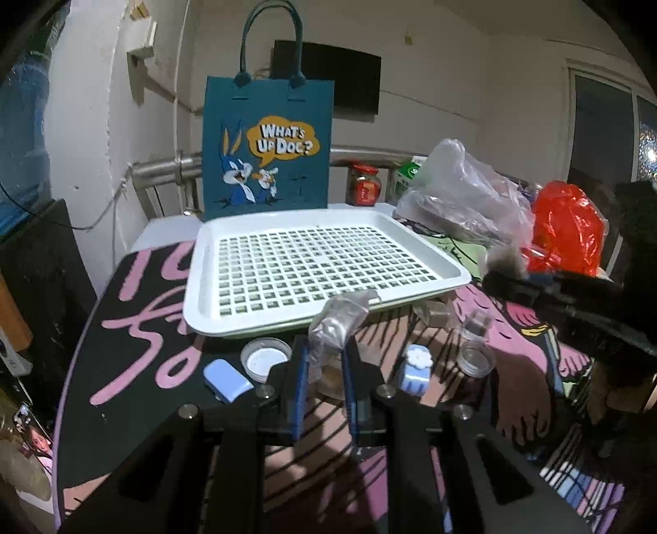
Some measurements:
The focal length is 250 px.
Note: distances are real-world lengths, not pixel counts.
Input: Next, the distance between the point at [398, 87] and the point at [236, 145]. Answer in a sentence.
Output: Measured point to point, the point at [398, 87] and the point at [236, 145] are 174.3 centimeters apart.
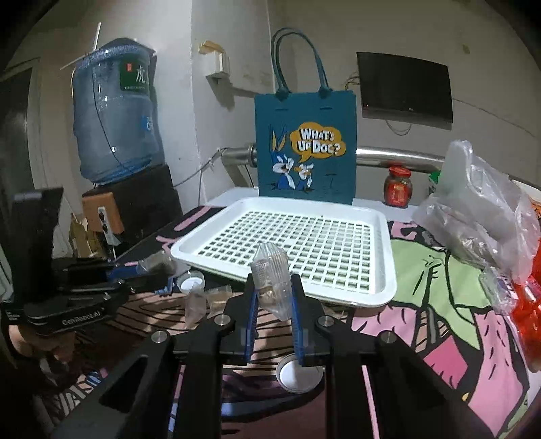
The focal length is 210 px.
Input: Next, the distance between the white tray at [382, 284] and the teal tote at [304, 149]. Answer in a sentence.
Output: Measured point to point, the white tray at [382, 284] and the teal tote at [304, 149] are 38.5 centimeters apart.
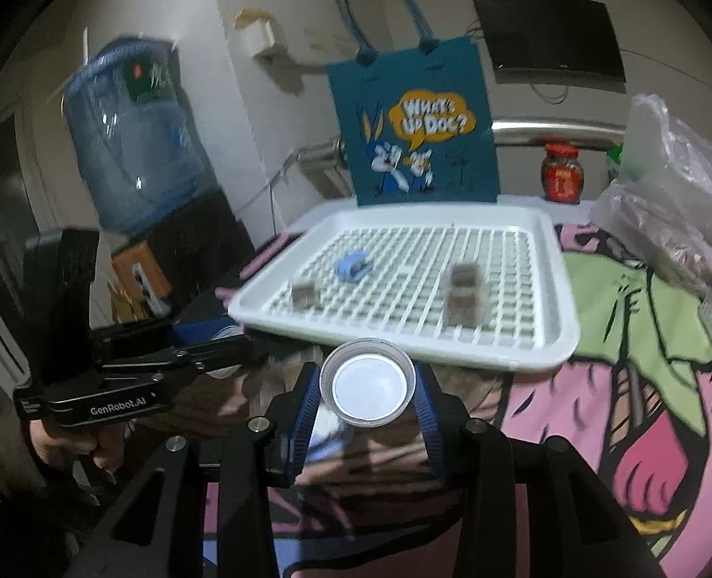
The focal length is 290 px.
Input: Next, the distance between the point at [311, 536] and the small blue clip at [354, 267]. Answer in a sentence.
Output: Measured point to point, the point at [311, 536] and the small blue clip at [354, 267] are 24.4 centimeters apart.
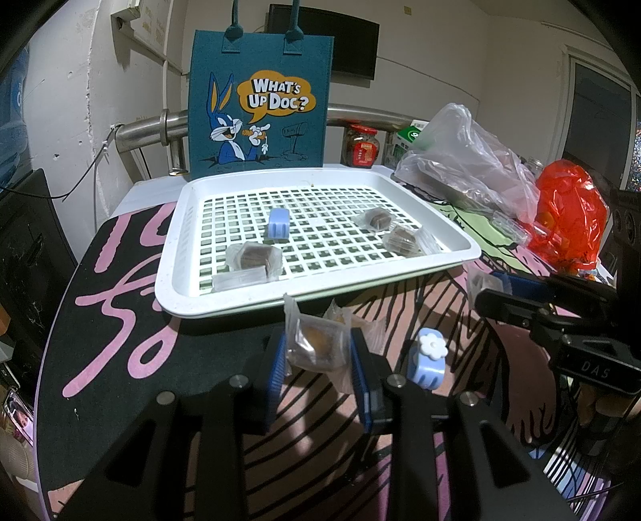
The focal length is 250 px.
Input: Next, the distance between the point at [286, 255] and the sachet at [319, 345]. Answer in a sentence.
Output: Measured point to point, the point at [286, 255] and the sachet at [319, 345] are 12.8 centimeters apart.
